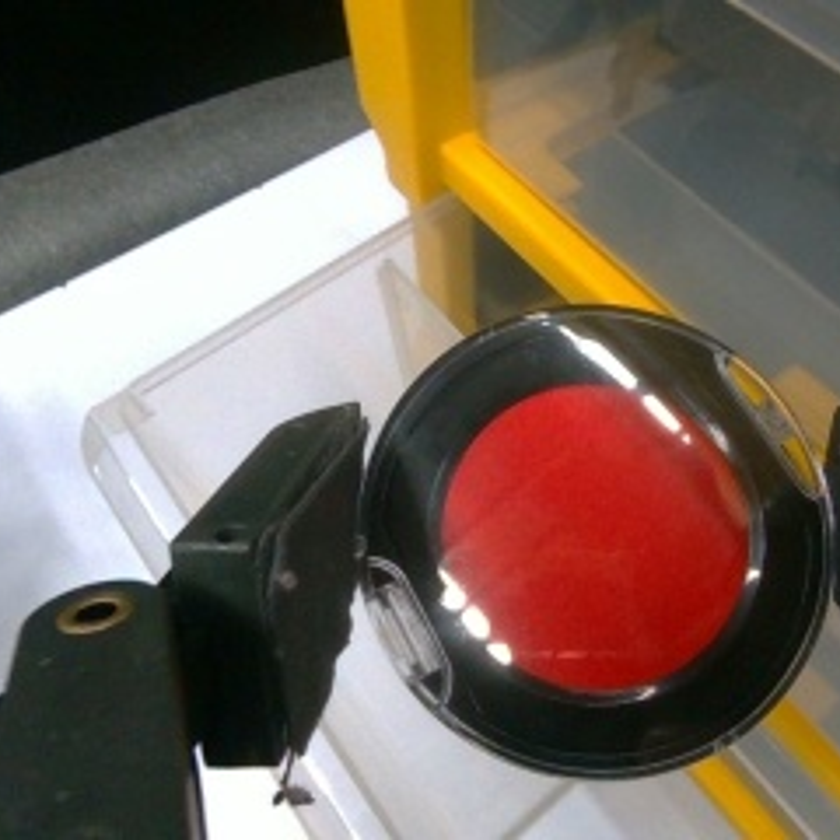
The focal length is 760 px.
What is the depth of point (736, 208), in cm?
12.3
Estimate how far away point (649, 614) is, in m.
0.080
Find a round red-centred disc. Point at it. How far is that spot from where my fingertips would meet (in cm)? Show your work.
Where the fingertips would meet: at (577, 463), depth ≈ 11.2 cm
Round red-centred disc: at (596, 509), depth ≈ 8.4 cm
Ahead = object depth - fingertip depth = 8.4 - 11.2 = -2.8 cm
Right of the fingertips ≈ 0.0 cm
Down from the fingertips ≈ 0.3 cm
Straight-line distance = sqrt(ahead^2 + right^2 + down^2) = sqrt((-2.8)^2 + 0.0^2 + 0.3^2) = 2.8 cm
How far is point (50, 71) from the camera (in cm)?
116.9
